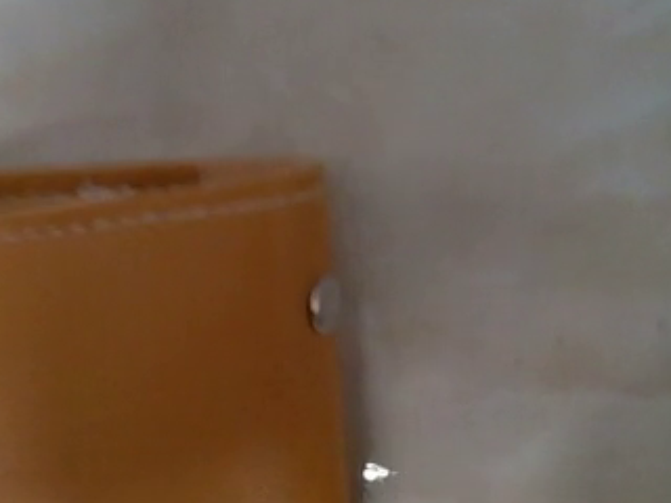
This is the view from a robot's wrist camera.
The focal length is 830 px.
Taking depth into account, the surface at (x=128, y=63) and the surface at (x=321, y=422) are 5 centimeters apart.
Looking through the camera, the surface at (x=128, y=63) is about 10 centimeters away.
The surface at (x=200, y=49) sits 10 centimeters from the camera.
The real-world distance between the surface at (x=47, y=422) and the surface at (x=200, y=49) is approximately 5 centimeters.
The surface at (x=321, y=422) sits 10 centimeters from the camera.
